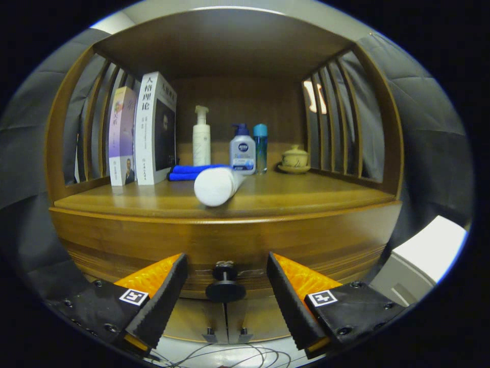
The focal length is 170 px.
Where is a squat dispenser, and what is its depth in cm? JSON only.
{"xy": [242, 155], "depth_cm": 38.1}
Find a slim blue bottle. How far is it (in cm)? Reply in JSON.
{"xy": [261, 147], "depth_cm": 40.5}
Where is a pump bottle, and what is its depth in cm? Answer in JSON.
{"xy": [200, 137], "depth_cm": 37.3}
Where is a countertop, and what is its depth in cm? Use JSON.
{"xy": [310, 196], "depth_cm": 19.9}
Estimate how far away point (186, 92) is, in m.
0.438
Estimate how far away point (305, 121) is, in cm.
46.6
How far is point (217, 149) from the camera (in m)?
0.489
